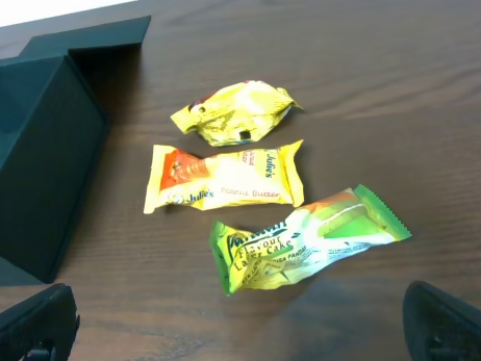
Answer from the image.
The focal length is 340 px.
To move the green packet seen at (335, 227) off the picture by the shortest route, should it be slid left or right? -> right
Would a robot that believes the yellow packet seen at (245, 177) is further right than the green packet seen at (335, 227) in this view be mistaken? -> yes
